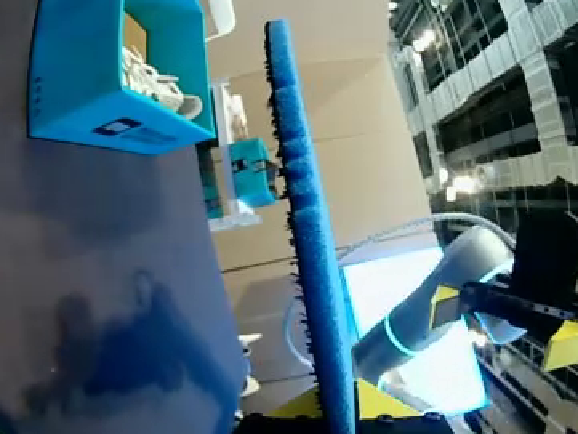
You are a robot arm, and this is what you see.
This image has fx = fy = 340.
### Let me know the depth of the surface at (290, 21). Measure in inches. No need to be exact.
88 inches

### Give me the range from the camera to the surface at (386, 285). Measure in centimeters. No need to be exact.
195 centimeters

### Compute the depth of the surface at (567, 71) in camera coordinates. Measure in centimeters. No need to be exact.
304 centimeters

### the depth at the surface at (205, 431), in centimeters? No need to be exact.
57 centimeters

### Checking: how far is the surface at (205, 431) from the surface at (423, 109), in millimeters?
7028 millimeters

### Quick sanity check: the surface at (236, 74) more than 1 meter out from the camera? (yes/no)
yes

